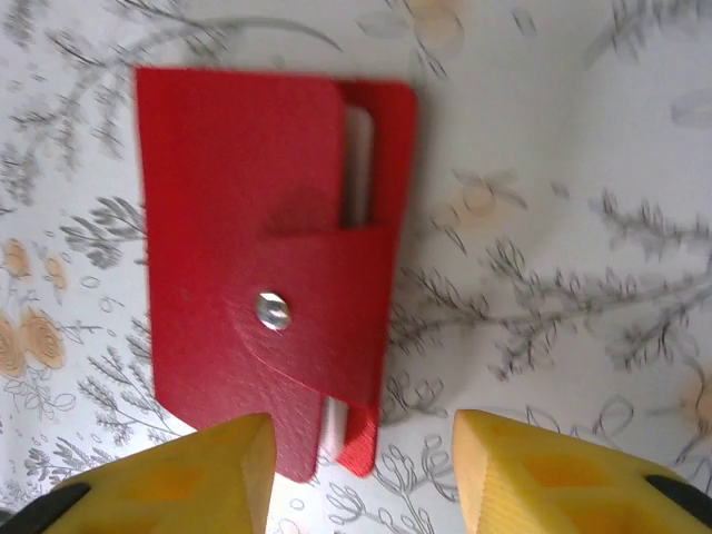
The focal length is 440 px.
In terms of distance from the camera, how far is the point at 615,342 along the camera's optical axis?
0.307 feet

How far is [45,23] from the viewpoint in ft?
0.470

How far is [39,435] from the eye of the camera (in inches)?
8.85

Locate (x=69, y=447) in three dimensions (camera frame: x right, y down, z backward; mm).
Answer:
(-145, 90, -214)

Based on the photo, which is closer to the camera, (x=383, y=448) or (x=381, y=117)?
(x=381, y=117)

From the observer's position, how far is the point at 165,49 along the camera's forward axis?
12.5 centimetres

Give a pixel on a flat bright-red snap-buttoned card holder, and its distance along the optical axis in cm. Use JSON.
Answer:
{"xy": [268, 256], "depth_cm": 10.3}

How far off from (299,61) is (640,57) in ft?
0.242

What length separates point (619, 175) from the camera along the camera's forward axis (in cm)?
8.5

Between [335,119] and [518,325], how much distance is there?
0.062 m

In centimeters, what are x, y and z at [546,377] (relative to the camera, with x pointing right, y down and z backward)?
(4.4, 2.6, -10.2)

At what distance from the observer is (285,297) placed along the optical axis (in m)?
0.104

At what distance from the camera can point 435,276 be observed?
10.8cm

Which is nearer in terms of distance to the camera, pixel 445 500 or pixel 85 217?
pixel 445 500

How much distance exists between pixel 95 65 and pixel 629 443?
0.185m

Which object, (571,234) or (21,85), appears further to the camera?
(21,85)

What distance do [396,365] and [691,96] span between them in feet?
0.285

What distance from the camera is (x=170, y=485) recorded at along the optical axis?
0.235 feet
